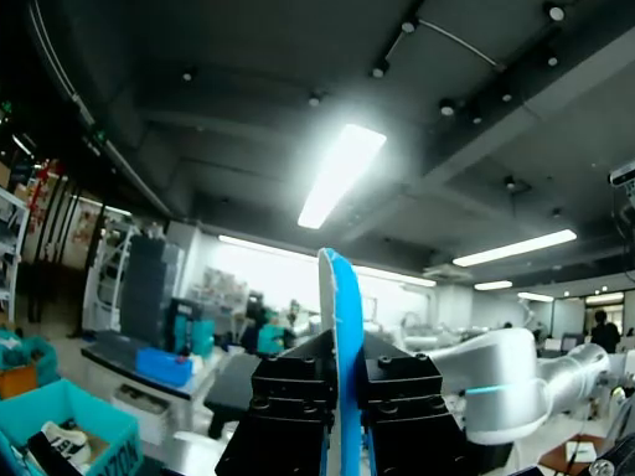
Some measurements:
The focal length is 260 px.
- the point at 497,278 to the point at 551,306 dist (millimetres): 1803
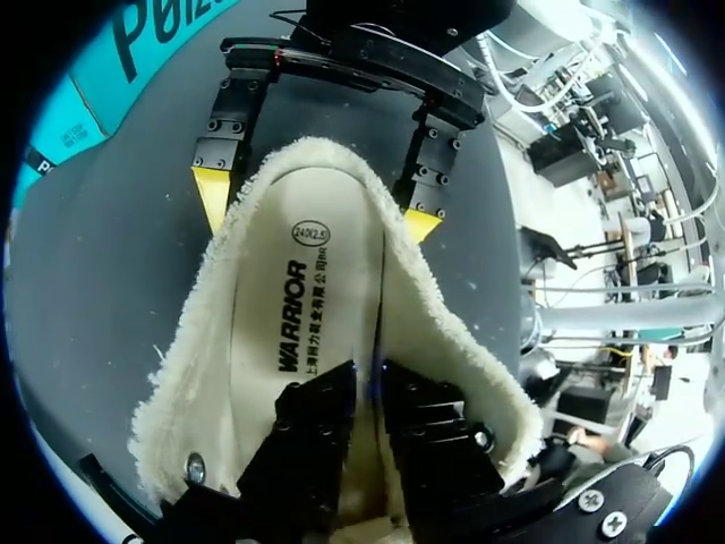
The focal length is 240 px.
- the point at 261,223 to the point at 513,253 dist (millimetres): 219
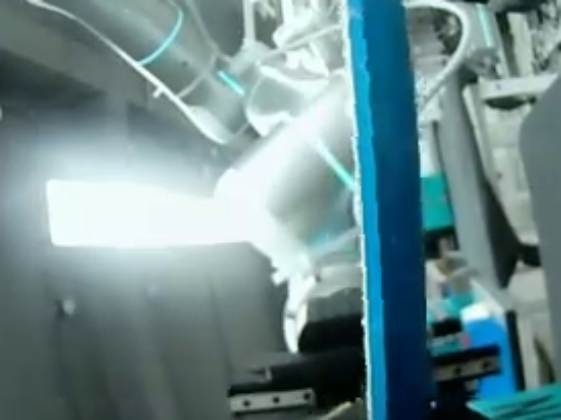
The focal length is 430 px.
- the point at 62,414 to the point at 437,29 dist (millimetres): 4361
